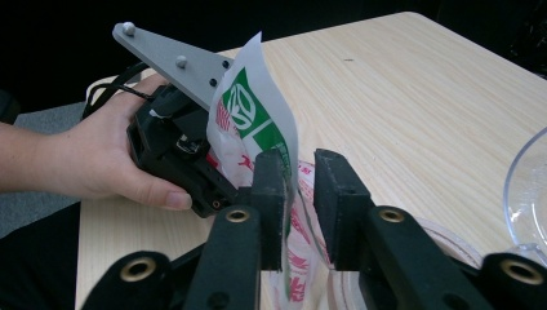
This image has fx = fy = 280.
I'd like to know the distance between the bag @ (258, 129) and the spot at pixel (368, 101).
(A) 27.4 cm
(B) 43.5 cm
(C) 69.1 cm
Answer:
(A)
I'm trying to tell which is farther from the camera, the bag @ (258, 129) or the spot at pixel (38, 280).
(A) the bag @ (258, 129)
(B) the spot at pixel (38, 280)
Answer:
(B)
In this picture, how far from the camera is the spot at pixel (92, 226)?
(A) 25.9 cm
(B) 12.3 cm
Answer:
(A)
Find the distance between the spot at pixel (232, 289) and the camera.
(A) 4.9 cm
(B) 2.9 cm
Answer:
(A)
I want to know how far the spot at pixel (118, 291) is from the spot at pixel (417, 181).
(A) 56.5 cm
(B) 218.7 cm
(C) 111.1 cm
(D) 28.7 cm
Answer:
(D)
